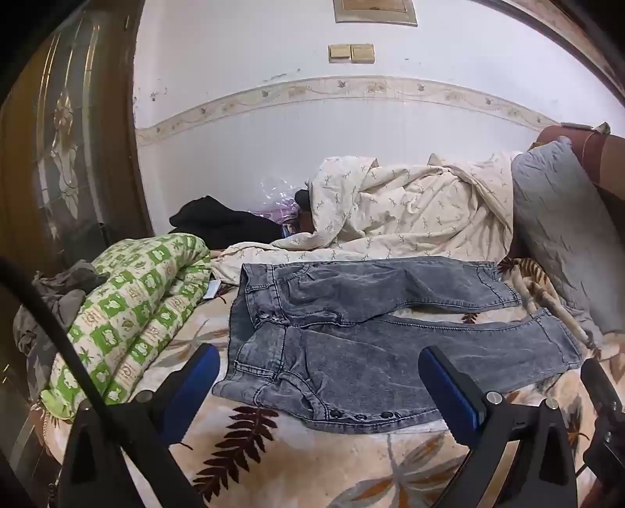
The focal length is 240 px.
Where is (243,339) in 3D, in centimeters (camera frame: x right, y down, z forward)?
(-12.1, 10.9, 37.8)

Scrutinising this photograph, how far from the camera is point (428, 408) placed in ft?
0.746

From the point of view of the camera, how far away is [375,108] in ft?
2.341

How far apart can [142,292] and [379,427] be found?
0.407m

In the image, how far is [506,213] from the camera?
0.488 meters

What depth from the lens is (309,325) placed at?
402mm

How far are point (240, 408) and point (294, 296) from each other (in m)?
0.235

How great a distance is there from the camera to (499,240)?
0.509 meters

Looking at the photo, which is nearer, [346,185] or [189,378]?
[189,378]

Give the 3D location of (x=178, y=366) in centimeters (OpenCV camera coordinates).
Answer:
(-22.8, 15.1, 32.9)

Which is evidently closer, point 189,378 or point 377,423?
point 189,378

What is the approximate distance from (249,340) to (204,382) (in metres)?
0.291

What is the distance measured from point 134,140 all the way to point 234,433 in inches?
50.50

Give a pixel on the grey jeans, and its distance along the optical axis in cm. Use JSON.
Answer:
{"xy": [375, 336], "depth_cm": 37.0}

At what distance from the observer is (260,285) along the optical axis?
1.613 ft

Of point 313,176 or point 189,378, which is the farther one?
point 313,176

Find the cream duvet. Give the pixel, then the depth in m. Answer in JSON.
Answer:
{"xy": [410, 211], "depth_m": 0.590}

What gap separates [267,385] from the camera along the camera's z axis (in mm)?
280

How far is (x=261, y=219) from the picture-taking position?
2.232ft
